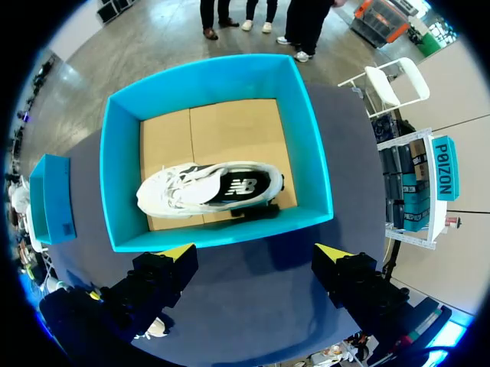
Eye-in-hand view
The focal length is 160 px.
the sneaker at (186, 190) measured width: 72mm
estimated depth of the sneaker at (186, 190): 238mm
